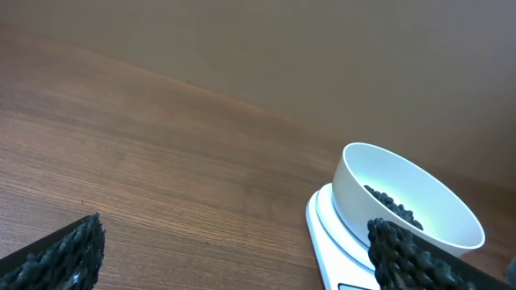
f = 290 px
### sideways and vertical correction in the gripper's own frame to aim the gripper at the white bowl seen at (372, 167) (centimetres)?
You'd move 18.2 centimetres right and 14.9 centimetres down.

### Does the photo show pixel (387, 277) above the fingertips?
No.

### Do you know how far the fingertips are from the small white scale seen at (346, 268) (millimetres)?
Around 255 millimetres, I'd say.

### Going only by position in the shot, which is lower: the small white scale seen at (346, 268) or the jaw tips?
In the shot, the small white scale seen at (346, 268) appears lower than the jaw tips.

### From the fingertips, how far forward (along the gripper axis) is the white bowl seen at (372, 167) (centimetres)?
27.0 centimetres ahead.

